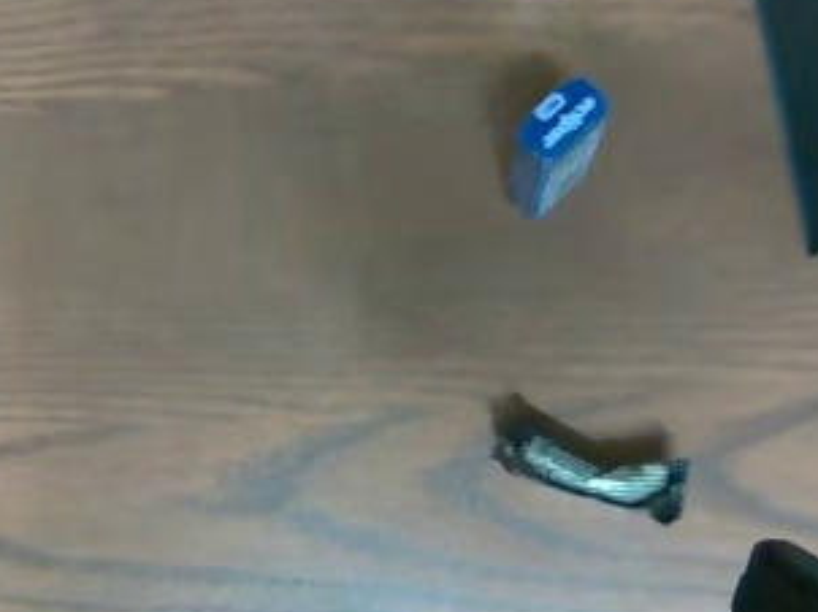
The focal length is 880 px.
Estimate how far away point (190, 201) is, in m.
0.466
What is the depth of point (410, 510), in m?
0.407
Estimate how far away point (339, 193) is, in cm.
45.5
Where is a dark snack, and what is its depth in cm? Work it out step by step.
Location: (618, 472)
Edge pixels: (497, 423), (683, 483)
Apparent span = √((683 - 497)² + (483 - 423)²) = 195 px
Actual span ≈ 8.4 cm
Depth = focal length · actual span / apparent span = 880 · 8.4 / 195 = 37.9 cm
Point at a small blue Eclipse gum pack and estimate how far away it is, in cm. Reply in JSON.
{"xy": [564, 125], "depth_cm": 36.5}
